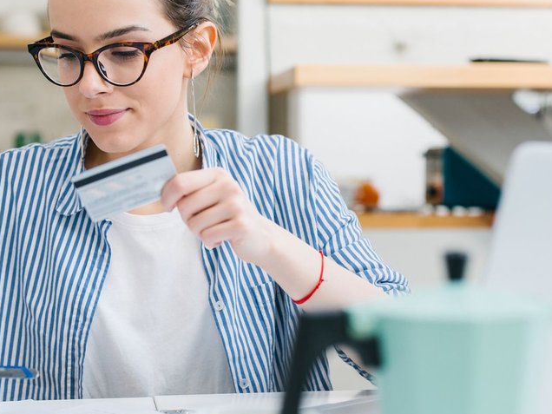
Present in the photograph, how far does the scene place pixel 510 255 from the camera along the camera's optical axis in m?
0.63

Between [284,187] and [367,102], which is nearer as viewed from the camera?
[284,187]

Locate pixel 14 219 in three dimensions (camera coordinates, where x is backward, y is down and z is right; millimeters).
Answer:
(-1325, 18, -380)

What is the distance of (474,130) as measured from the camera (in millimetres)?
2748

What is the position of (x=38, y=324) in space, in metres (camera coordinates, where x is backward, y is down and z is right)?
(-1.28, 0.16, -0.33)

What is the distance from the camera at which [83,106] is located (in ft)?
3.93

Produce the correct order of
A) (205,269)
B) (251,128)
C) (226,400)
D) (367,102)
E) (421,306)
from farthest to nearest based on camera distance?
(367,102), (251,128), (205,269), (226,400), (421,306)

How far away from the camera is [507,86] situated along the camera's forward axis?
2.53 meters

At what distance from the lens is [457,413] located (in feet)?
1.60

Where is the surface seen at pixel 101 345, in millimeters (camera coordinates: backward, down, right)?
(-1259, 191, -241)

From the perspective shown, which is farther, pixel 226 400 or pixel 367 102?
pixel 367 102

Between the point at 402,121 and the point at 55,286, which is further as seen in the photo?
the point at 402,121

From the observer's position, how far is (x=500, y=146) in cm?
272

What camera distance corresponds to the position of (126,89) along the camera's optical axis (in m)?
1.19

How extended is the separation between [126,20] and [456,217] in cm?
164

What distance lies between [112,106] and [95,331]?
31cm

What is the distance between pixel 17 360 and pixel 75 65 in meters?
0.44

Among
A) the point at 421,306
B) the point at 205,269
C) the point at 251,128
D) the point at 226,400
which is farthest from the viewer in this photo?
the point at 251,128

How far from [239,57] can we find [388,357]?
232cm

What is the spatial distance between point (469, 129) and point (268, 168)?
59.5 inches

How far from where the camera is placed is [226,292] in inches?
50.0

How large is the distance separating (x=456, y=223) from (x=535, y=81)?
447 mm

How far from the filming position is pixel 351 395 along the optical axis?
3.65ft
